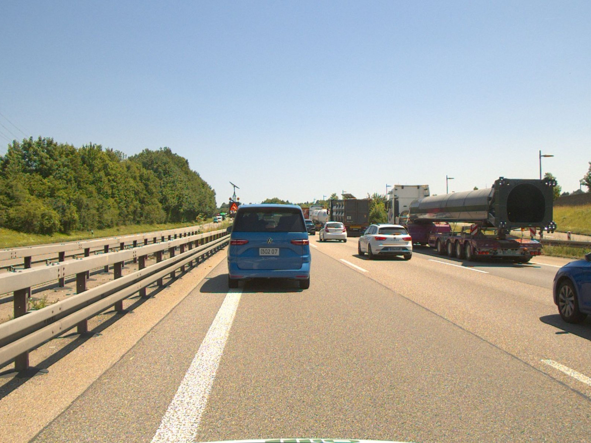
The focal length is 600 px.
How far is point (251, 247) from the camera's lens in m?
12.8

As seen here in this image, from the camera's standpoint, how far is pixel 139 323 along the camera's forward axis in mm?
8941

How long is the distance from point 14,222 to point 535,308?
65.8 meters

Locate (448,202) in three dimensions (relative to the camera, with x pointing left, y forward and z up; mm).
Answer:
(-7484, 29463, 880)

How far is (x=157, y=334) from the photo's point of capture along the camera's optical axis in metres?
8.02

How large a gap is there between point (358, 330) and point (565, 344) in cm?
263

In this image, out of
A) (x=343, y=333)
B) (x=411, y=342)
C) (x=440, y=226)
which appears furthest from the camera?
(x=440, y=226)

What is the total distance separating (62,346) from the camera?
718 cm

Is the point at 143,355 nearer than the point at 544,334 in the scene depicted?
Yes

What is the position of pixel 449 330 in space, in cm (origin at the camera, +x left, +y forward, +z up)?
(-219, 855, -148)

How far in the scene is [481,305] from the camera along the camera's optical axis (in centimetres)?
1122

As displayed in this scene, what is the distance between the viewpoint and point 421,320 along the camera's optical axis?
922 centimetres

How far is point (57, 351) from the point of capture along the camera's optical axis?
703 cm

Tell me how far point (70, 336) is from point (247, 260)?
5.40m

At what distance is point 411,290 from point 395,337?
5.79 metres

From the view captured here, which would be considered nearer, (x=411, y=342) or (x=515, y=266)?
(x=411, y=342)

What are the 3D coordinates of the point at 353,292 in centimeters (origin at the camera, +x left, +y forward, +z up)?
(-124, 1289, -146)

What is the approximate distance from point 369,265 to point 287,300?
9.75 meters

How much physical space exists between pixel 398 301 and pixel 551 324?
10.1 ft

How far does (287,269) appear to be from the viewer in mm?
12800

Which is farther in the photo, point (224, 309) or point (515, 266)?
point (515, 266)

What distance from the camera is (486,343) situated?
765 centimetres

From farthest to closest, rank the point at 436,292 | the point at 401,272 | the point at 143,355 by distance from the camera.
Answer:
the point at 401,272, the point at 436,292, the point at 143,355
